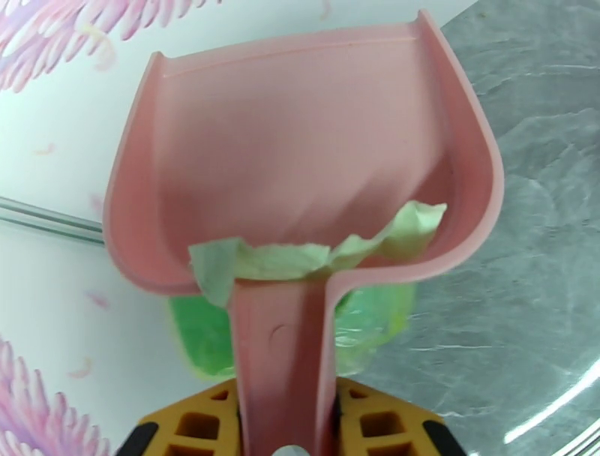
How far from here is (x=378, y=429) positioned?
0.241 ft

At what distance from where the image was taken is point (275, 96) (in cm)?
12.7

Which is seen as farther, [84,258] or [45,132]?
[84,258]

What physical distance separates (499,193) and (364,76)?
0.258 ft

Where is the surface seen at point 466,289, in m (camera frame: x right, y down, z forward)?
(0.234, 0.073, 0.375)

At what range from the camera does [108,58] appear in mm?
299

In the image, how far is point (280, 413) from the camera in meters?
0.066

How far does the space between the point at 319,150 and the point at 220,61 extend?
0.241ft

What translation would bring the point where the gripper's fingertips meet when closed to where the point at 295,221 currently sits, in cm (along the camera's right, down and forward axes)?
(-0.2, -5.3, 2.4)

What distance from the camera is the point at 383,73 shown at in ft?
0.389

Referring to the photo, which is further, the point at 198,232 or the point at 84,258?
the point at 84,258

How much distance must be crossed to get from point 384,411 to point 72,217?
580 mm

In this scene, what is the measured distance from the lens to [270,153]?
0.121 metres

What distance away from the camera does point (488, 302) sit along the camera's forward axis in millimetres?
353

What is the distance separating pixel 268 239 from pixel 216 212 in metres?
0.024

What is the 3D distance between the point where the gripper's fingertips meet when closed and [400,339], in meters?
0.372

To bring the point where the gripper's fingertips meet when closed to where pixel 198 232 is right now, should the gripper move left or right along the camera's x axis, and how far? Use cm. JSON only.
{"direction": "left", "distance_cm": 4.0}

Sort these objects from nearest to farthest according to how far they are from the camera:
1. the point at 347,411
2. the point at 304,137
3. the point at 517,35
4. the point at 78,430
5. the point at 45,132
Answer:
the point at 347,411, the point at 304,137, the point at 78,430, the point at 45,132, the point at 517,35

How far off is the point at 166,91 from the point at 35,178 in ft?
1.361

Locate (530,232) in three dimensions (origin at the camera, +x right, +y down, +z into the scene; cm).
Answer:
(32.0, -0.4, 33.1)

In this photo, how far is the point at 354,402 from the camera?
0.242 ft

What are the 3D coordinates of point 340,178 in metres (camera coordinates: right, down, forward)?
(0.017, -0.020, 0.114)

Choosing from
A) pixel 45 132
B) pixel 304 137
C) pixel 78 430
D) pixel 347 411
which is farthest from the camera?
pixel 45 132

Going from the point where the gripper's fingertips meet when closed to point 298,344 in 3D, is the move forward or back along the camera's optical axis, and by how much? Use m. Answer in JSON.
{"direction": "back", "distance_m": 0.020}

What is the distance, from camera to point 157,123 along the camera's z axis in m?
0.135

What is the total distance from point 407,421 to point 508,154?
44.3cm
